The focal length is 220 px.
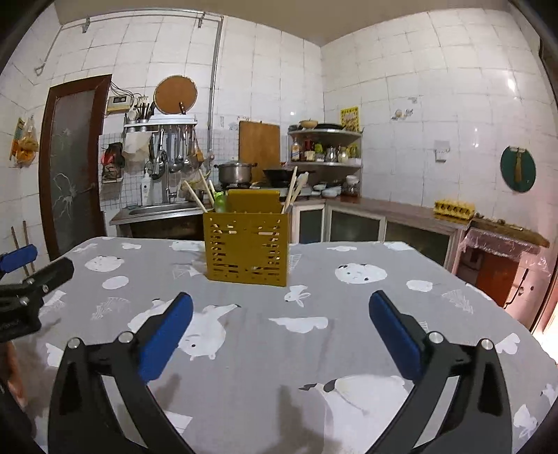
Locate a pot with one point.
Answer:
[235,173]

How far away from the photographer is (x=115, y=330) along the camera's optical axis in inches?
8.18

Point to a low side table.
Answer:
[502,241]

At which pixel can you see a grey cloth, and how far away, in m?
(349,332), 0.247 m

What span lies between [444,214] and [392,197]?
641mm

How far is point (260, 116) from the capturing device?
1824 mm

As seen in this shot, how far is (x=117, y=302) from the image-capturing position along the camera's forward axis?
26.9 cm

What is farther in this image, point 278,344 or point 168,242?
point 168,242

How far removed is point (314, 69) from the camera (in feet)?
6.67

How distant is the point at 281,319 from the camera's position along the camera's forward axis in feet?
0.92

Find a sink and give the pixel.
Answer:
(157, 210)

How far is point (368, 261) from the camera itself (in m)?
0.47

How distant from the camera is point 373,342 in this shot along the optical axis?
223 mm

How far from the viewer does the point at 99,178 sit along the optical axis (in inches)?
45.94

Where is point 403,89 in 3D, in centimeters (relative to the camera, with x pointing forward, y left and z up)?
(138.9, -111.0, 125.9)

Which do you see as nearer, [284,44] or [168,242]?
[168,242]

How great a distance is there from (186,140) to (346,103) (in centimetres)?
167.0

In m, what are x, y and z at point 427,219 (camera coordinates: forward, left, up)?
(1.010, -0.837, 0.056)

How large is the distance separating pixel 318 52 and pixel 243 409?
10.114 feet

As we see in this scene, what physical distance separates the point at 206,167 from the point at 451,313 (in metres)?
1.76
